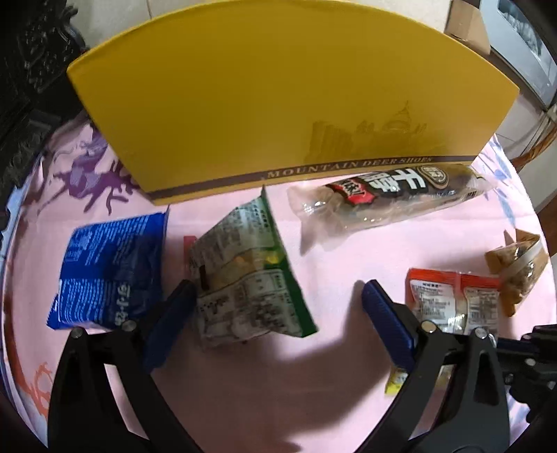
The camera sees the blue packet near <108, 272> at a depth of 9.6 cm.
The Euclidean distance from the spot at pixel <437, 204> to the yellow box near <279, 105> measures 11.7 cm.
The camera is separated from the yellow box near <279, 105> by 9.2 cm.
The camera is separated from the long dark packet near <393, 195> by 10.4 cm.
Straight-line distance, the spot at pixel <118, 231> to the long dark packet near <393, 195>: 17.4 cm.
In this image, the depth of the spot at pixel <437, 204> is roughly 11.4 cm.
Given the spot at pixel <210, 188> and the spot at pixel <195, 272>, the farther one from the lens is the spot at pixel <210, 188>.
